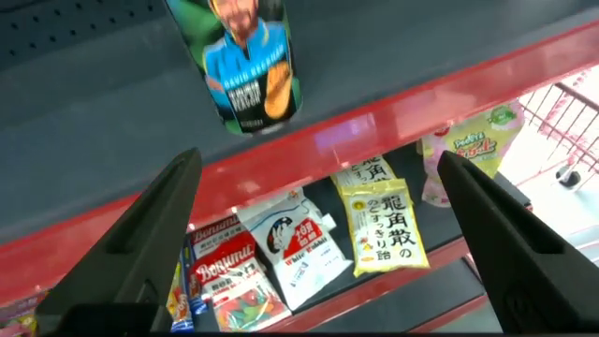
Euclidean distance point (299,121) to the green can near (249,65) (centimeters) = 5.8
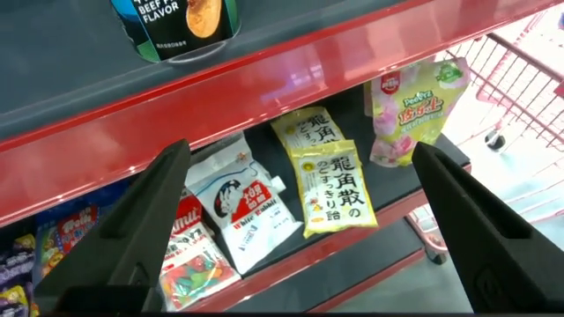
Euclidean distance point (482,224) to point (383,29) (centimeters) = 14.3
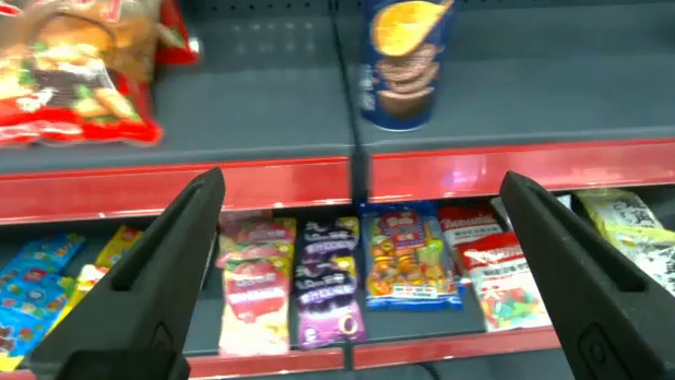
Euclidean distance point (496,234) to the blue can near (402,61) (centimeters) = 54.4
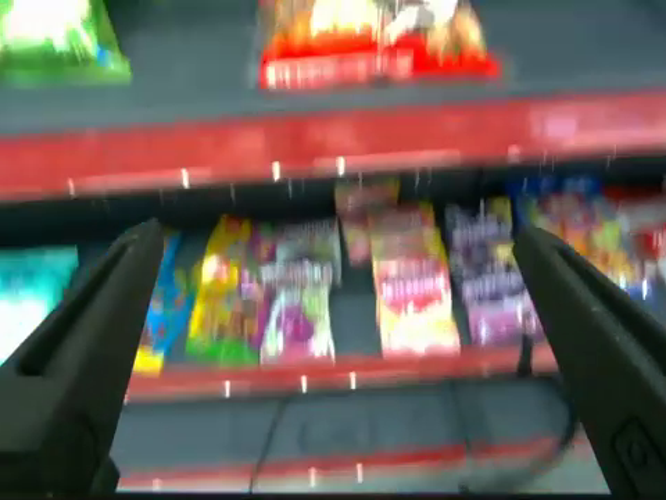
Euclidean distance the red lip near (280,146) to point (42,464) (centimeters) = 28.3
